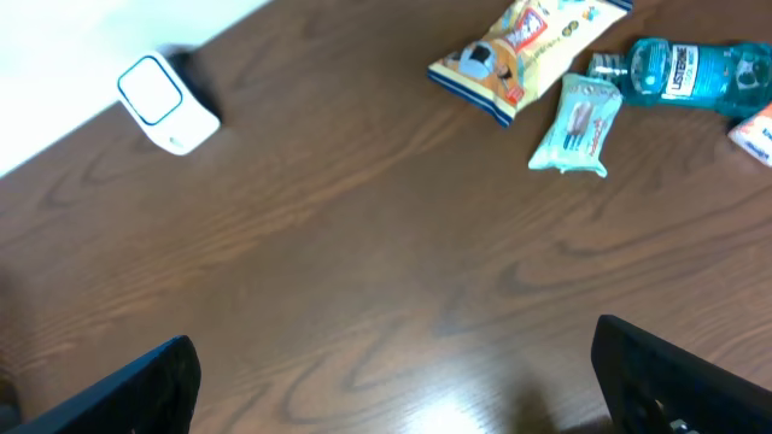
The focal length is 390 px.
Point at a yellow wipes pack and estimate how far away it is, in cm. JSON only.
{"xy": [504, 70], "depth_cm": 44.6}
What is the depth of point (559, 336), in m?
0.446
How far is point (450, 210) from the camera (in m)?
0.499
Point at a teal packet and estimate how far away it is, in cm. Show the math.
Position in the image: (569, 150)
Endpoints: (567, 170), (586, 78)
Span in the image = √((586 − 567)² + (170 − 78)²) = 94 px
Physical span ≈ 11.4 cm
Depth = focal length × physical span ÷ span in the image = 390 × 11.4 ÷ 94 = 47.3 cm
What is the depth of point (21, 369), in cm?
62.4
